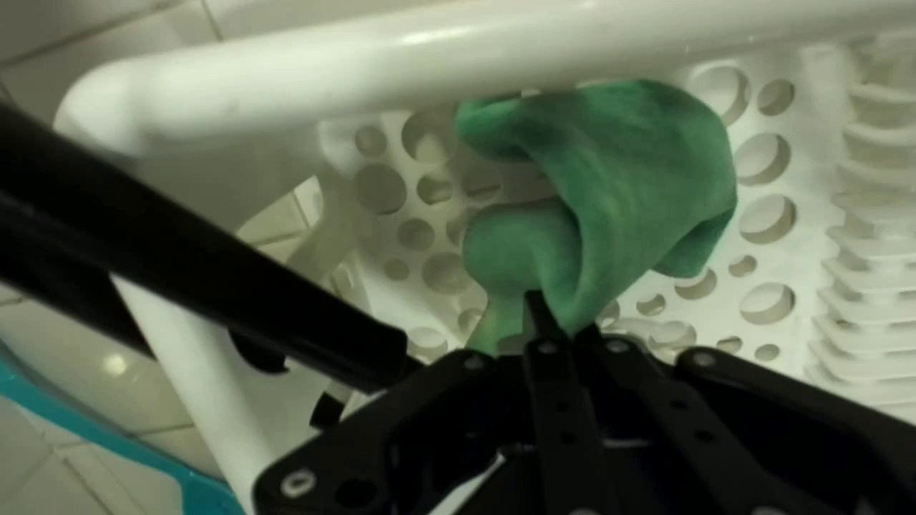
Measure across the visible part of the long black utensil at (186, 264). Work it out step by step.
Actual size ~ 2.2 cm
Edge pixels: (167, 298), (210, 223)
Size in the image = sqrt((210 - 167)**2 + (298 - 223)**2) = 86 px
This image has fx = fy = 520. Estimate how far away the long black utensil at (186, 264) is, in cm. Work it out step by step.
Depth = focal length * actual size / size in the image = 520 * 2.2 / 86 = 13.3 cm
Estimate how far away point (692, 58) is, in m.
0.107
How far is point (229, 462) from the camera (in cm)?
18.2
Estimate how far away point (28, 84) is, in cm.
24.5
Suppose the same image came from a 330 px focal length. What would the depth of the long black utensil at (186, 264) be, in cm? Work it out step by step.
Depth = focal length * actual size / size in the image = 330 * 2.2 / 86 = 8.4 cm
